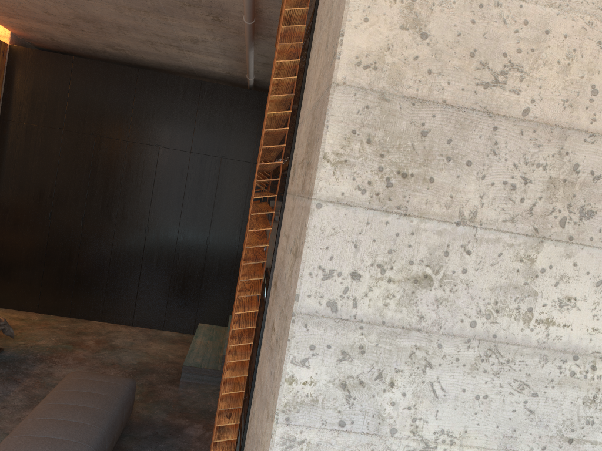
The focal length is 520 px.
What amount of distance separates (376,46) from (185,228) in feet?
18.2

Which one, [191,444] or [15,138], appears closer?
[191,444]

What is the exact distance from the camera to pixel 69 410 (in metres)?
3.16

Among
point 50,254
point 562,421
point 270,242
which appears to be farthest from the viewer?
point 50,254

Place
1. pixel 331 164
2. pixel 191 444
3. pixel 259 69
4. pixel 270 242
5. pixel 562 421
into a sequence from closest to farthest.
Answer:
pixel 331 164, pixel 562 421, pixel 270 242, pixel 191 444, pixel 259 69

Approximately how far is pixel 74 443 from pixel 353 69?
277 cm

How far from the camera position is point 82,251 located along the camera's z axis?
6.13m

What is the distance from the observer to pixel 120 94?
6.04 meters

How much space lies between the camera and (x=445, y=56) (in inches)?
35.4

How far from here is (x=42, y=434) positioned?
9.35ft

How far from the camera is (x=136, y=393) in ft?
14.5

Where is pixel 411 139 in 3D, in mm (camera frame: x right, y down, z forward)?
(192, -149, 904)

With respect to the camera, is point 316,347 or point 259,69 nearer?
point 316,347

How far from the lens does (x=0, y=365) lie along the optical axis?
452 centimetres

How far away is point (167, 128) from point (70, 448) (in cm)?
409

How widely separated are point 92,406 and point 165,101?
383 centimetres

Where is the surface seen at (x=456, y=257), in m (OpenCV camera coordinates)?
(0.28, 0.06, 0.93)

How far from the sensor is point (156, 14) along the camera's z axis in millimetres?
4304

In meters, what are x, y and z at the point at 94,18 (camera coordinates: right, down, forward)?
(-1.87, -1.88, 4.73)

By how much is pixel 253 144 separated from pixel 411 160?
5.43 m

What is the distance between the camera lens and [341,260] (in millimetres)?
909

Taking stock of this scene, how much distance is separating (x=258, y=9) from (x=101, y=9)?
1539mm

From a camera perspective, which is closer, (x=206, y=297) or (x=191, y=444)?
(x=191, y=444)
